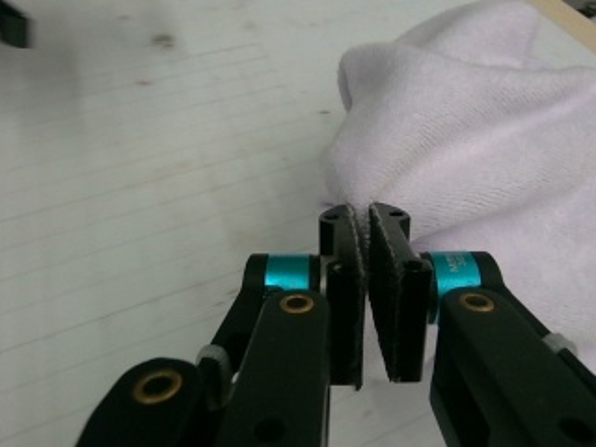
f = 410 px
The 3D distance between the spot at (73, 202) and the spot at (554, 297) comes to 24.5cm.
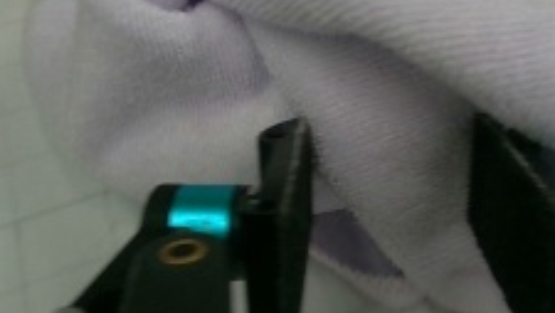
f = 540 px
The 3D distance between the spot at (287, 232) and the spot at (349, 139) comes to 3.7cm.
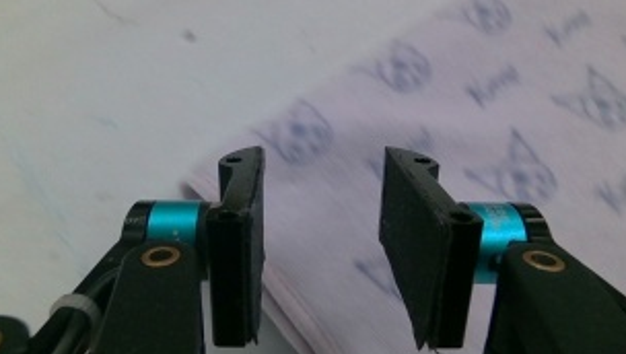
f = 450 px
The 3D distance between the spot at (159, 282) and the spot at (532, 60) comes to 18.1cm.
